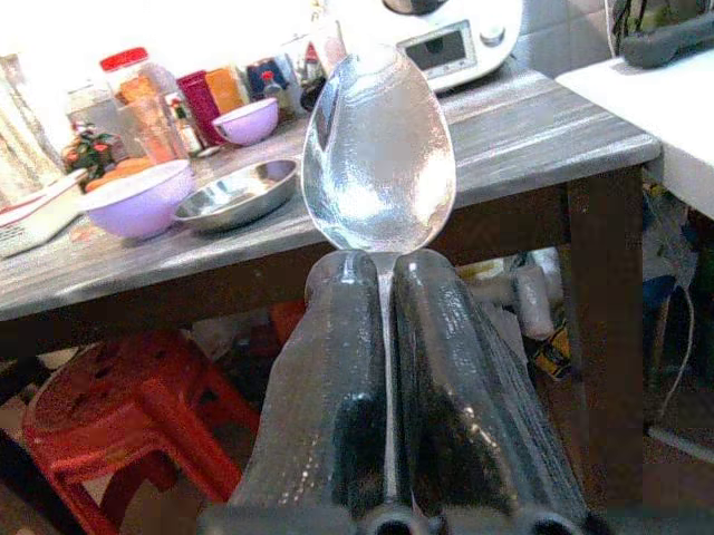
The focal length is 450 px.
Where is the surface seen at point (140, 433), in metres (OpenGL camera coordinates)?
(-0.365, -0.290, -0.759)

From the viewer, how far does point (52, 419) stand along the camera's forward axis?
0.772 m

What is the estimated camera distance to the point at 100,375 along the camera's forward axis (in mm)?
835

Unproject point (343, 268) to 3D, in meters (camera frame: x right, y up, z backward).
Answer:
(-0.003, -0.001, -0.095)

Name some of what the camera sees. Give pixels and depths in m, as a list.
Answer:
- spoon [377, 155]: 0.119 m

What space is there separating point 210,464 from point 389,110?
0.862 m

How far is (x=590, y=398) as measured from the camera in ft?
1.677

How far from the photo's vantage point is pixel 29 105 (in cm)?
112.3

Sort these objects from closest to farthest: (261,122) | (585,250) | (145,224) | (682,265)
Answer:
1. (585,250)
2. (145,224)
3. (682,265)
4. (261,122)

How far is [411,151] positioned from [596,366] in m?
0.465

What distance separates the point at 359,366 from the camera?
0.061 metres

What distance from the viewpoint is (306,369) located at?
2.41 inches

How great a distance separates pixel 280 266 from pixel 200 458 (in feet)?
1.783

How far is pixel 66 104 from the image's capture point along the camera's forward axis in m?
1.038

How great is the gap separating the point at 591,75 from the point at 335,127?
58.4 centimetres

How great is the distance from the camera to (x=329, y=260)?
10.5 cm

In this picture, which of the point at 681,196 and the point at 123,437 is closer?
the point at 681,196

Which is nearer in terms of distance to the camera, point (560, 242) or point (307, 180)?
point (307, 180)
